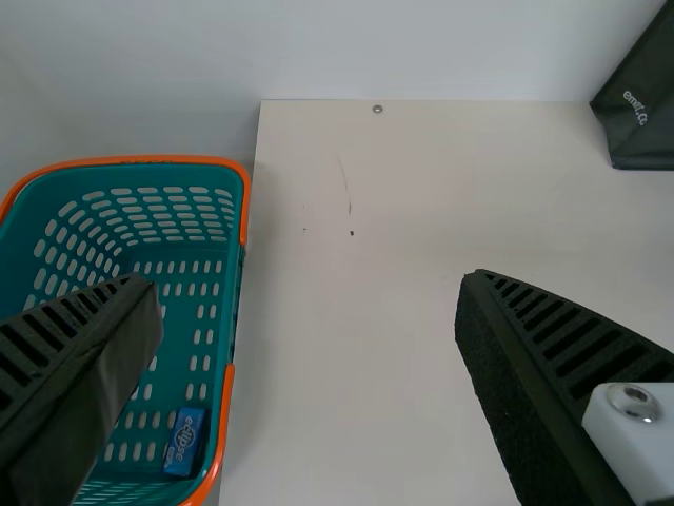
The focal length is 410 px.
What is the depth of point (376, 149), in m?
0.563
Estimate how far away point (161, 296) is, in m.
0.613
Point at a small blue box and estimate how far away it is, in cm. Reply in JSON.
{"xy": [184, 442], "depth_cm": 50.0}
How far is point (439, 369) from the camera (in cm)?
42.7
